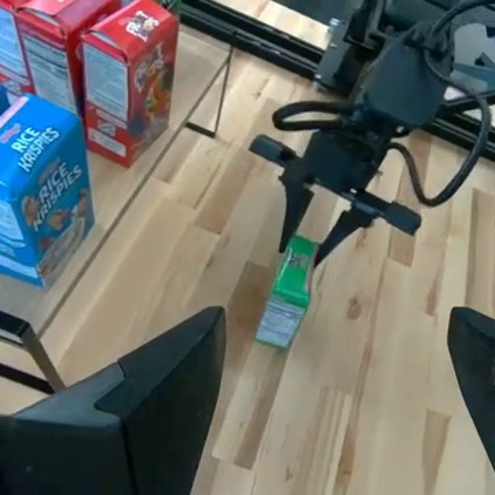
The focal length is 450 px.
Is the red box at column 129, row 43 inside 0.2 m of the manipulator's finger tips? nope
